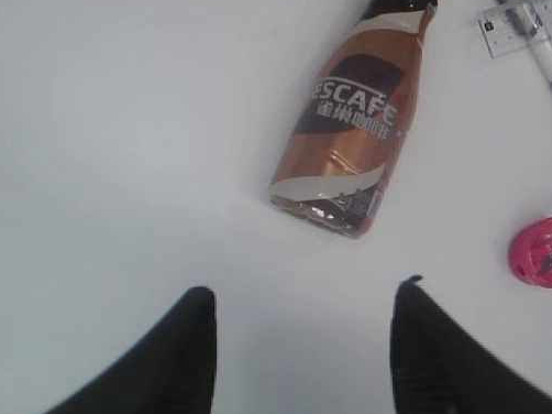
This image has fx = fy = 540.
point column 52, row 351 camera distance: 11.8 inches
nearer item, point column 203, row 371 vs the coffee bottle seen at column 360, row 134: point column 203, row 371
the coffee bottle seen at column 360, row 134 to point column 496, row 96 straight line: 4.8 inches
